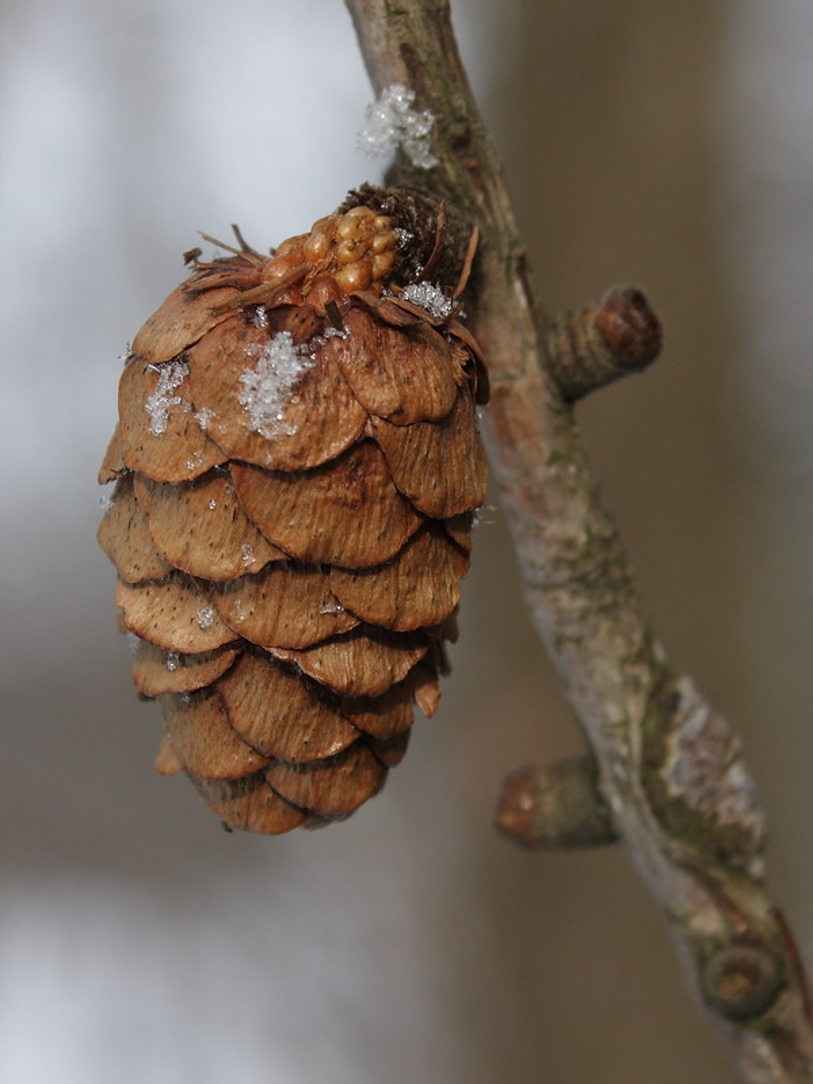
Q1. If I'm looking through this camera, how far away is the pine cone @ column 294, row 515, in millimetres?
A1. 69 millimetres

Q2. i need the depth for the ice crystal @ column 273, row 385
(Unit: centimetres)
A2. 7 centimetres

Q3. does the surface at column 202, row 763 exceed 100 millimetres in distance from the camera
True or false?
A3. false

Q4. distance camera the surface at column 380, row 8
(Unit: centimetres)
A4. 9 centimetres

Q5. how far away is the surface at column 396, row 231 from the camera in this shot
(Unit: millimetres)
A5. 76 millimetres

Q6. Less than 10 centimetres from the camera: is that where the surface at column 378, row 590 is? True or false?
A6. true

